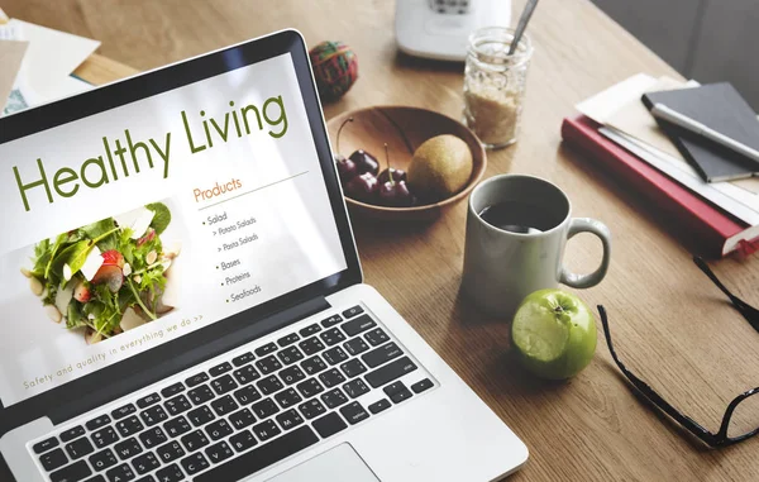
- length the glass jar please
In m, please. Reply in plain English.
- 0.117 m or so.
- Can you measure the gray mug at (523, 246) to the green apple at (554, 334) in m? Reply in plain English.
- 0.074 m
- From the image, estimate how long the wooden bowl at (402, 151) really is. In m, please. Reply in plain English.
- That's around 0.153 m.
